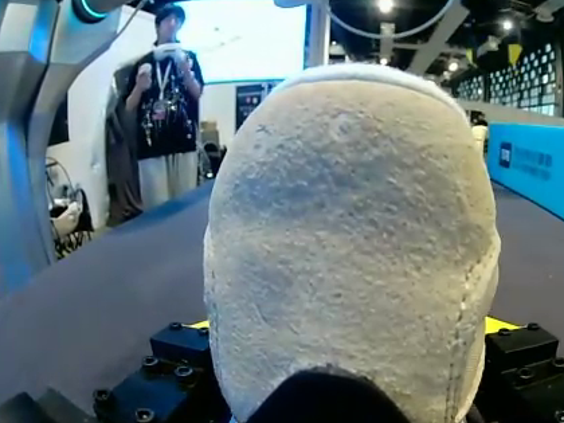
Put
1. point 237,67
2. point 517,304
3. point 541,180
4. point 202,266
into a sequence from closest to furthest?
point 517,304
point 202,266
point 541,180
point 237,67

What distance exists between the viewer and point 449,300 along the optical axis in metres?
0.042

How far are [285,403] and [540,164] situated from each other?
51.7 cm

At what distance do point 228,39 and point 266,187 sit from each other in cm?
203.4

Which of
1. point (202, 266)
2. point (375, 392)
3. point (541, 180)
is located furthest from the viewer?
point (541, 180)

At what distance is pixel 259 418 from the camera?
0.152 feet

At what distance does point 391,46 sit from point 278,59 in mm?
4556

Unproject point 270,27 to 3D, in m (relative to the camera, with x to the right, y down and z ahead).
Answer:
(-0.156, -1.249, 1.658)

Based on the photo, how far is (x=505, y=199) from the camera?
1.235 feet

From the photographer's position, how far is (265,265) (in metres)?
0.053

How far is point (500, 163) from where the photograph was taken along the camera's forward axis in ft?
1.554

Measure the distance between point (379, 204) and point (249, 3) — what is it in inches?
83.46

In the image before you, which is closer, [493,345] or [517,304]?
[493,345]

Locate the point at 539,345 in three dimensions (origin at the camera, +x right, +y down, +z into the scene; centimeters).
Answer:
(7.1, 4.2, 5.0)

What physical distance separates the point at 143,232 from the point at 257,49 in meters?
1.777

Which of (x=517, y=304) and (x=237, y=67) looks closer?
(x=517, y=304)

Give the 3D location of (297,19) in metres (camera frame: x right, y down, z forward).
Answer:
(0.023, -1.329, 1.650)

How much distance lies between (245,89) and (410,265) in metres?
4.816

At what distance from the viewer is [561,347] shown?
8.8 centimetres

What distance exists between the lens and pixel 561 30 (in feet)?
8.473

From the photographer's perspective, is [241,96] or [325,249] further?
[241,96]

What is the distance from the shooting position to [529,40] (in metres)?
3.424

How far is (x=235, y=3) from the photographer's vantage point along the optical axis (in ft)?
5.168
